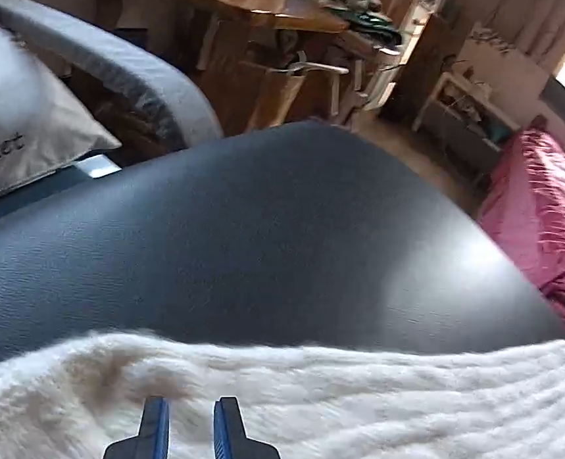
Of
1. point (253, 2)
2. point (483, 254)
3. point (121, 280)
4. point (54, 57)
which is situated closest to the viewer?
point (121, 280)

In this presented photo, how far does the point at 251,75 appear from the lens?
92.6 centimetres

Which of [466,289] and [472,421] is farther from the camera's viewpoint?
[466,289]

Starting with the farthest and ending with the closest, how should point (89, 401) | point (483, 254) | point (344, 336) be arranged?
point (483, 254)
point (344, 336)
point (89, 401)

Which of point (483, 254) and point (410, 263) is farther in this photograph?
point (483, 254)

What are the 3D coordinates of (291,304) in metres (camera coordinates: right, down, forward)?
(0.006, 0.042, 0.228)

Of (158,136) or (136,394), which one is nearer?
(136,394)

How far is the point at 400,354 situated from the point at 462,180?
2248 mm

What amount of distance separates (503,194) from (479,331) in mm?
1374

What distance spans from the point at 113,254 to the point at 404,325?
7.40 inches

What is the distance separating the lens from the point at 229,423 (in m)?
0.099

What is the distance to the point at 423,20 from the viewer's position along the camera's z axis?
70.19 inches

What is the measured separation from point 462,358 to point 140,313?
0.206 m

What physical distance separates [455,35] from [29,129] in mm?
2541

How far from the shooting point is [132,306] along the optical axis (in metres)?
0.185

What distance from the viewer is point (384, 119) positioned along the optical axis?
2317mm

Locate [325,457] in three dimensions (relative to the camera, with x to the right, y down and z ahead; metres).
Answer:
(0.023, 0.095, 0.154)

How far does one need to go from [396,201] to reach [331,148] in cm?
8.2

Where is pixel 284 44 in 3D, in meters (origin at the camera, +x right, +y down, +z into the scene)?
(0.031, -0.546, 1.111)

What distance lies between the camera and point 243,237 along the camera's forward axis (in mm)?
253

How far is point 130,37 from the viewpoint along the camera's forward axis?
0.970 meters

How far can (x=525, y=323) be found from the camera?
0.343 metres

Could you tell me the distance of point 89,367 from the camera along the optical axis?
0.135 m
